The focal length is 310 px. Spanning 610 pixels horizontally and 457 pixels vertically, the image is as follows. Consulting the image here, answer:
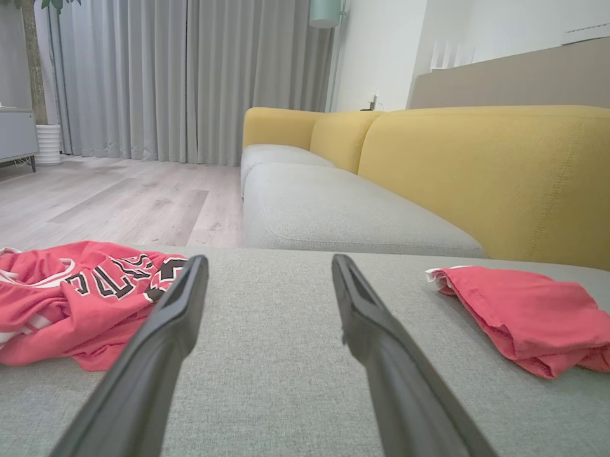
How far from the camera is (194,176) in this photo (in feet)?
9.410

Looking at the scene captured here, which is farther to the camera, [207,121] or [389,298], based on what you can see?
[207,121]

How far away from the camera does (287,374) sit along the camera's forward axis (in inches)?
9.71

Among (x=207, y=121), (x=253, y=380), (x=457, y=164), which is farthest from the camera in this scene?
(x=207, y=121)

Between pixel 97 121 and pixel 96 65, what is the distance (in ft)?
1.907

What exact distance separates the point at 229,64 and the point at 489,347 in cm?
379.4

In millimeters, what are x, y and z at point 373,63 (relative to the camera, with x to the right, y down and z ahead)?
(512, -1250, 2457)

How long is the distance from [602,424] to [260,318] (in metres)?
0.294

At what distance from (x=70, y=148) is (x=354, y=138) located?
329.5 cm

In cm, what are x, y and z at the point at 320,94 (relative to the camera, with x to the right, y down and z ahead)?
(17.5, -157.6, 374.2)

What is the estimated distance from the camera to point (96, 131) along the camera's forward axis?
129.11 inches

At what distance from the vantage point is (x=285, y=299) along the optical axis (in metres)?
0.348

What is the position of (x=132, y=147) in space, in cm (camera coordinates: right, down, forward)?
(-199.4, -94.6, 342.3)

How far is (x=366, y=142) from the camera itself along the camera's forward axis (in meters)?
1.719

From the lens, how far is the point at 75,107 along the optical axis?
10.364ft

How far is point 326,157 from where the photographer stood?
2.314 m

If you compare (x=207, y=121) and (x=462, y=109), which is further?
(x=207, y=121)

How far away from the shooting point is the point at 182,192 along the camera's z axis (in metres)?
2.264

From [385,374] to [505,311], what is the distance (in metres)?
0.307

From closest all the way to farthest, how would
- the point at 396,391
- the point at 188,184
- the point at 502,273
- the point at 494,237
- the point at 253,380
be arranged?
the point at 396,391 < the point at 253,380 < the point at 502,273 < the point at 494,237 < the point at 188,184

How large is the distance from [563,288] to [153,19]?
4015 mm

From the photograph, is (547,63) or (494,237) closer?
(494,237)

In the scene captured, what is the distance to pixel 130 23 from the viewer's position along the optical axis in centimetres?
306.4
